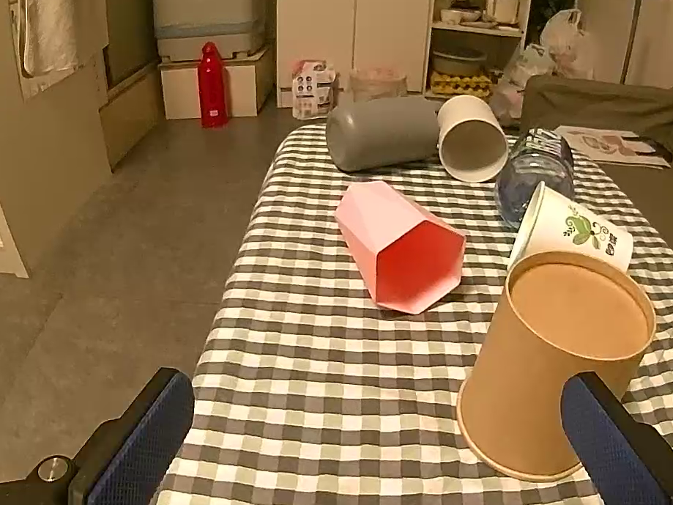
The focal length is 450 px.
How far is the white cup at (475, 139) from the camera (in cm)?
47.6
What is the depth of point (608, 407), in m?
0.084
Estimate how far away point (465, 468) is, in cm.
20.3
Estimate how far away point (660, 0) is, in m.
1.299
